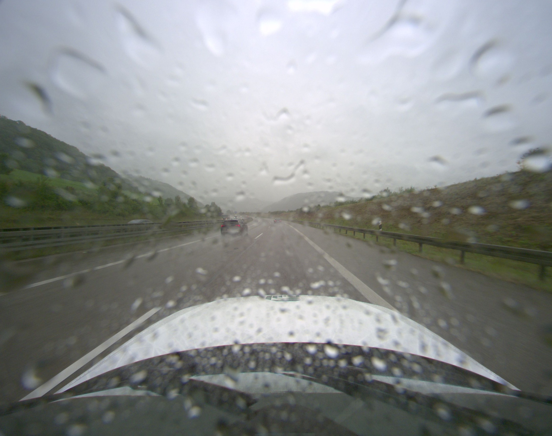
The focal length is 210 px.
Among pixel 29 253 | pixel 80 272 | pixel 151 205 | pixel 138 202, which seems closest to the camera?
pixel 80 272

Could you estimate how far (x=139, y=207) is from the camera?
1997 inches

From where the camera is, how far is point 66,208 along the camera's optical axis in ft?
112

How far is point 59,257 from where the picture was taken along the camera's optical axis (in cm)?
926

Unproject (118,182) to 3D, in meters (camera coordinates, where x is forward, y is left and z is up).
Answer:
(52.54, 41.11, 8.57)

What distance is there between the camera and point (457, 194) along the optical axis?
56.8 feet

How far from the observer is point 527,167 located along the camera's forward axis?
1366 cm

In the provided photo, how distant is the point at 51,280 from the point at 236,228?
36.0 ft

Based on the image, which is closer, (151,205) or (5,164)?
(5,164)

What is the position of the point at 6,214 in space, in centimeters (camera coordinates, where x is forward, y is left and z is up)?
(2554, 3381, 30)

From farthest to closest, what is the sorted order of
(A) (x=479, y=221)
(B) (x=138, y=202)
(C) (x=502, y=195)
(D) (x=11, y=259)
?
(B) (x=138, y=202)
(C) (x=502, y=195)
(A) (x=479, y=221)
(D) (x=11, y=259)

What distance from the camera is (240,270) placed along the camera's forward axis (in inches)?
246

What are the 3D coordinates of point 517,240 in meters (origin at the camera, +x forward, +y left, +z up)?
(8.67, -9.99, -0.97)

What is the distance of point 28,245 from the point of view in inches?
322

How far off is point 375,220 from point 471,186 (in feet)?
28.2

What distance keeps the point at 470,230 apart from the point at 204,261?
44.6ft

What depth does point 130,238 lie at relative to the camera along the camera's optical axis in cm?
1404

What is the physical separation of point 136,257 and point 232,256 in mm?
4138

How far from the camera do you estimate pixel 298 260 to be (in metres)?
7.28

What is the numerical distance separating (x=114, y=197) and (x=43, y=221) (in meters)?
18.9

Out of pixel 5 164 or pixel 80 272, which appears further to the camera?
pixel 5 164

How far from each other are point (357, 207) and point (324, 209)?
27706mm

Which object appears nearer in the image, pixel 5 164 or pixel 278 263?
pixel 278 263
